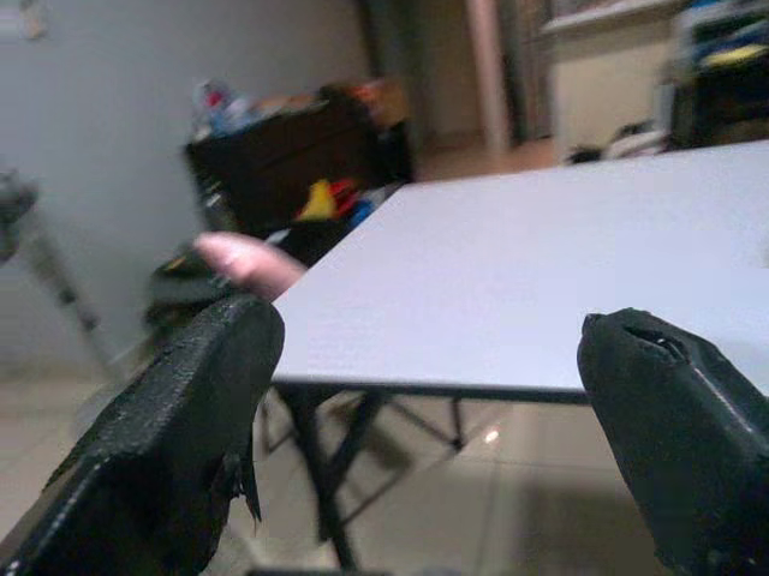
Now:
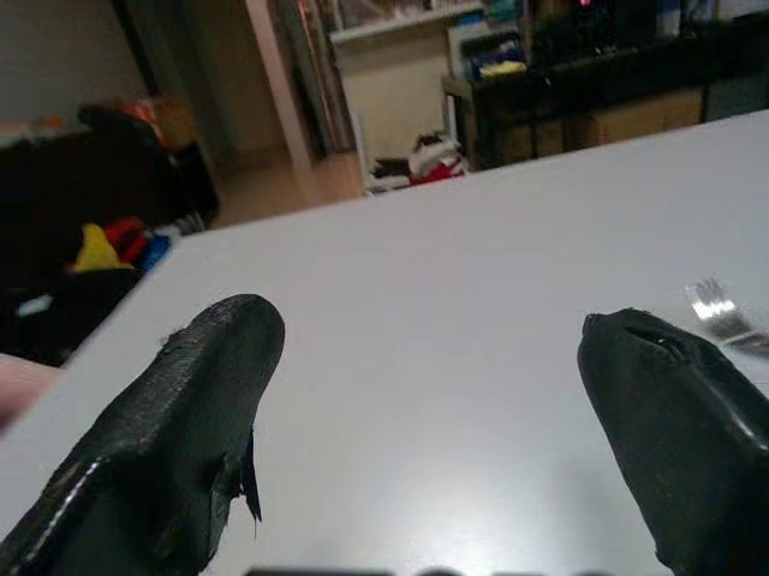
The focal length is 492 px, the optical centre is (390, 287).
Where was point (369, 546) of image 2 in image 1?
[517, 354]
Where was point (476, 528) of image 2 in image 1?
hidden
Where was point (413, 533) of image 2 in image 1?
[547, 352]
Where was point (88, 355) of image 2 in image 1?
[339, 253]
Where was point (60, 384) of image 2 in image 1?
[323, 266]
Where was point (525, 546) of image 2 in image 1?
hidden
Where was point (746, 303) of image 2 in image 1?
out of view
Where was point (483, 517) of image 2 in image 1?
hidden
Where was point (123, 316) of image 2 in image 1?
[359, 234]
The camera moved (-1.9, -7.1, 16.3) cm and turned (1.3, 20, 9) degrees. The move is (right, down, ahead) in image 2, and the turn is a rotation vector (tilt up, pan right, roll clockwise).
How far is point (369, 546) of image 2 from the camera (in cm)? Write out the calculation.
In image 1: (517, 354)
Lens distortion: small
Corrected for the turn = (517, 354) rotated by (-1.3, -20, -9) degrees = (353, 356)
Parallax in y = 356 − 546 = -190 px
Pixels from centre = 356 − 287 = 69 px
Depth = (focal length × move down − pixels from centre × move ahead) / parallax = (492 × (-7.1) − 69 × 16.3) / (-190) = (-3493.2 − 1124.7) / (-190) = -4617.9 / (-190) = 24.3 cm
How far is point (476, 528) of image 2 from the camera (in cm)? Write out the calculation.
In image 1: hidden, so can't triangulate
Depth ≈ 23.7 cm
